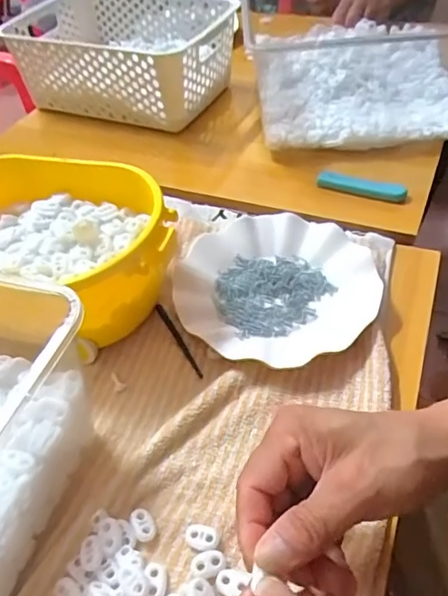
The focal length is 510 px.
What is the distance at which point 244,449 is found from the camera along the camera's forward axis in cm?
37.7

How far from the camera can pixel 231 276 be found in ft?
1.621

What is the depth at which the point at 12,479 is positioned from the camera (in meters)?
0.294

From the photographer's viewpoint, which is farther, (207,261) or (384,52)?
(384,52)

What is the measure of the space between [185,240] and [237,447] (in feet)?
0.823

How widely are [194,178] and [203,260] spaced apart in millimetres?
177

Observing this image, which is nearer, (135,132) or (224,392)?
(224,392)

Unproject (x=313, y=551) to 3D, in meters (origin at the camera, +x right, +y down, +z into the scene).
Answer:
(0.043, 0.122, 0.240)

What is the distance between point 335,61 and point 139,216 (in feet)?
1.450

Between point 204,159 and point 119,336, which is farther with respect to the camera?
point 204,159

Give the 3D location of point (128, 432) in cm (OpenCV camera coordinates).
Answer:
(-7.5, 10.6, 39.2)

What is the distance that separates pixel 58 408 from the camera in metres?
0.320

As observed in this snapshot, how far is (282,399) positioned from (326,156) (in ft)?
1.182

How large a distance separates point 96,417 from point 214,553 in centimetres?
14.1

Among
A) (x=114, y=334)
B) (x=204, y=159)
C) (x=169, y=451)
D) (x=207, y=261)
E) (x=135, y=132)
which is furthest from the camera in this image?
(x=135, y=132)

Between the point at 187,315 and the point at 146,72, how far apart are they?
369 mm

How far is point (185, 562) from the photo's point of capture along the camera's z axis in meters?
0.325

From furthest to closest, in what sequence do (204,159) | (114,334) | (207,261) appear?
1. (204,159)
2. (207,261)
3. (114,334)

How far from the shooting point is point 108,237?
0.455 m

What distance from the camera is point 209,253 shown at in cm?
50.6

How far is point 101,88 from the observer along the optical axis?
70.8 centimetres

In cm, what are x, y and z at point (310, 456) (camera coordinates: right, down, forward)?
(4.5, 8.3, 26.2)

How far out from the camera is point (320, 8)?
45.11 inches
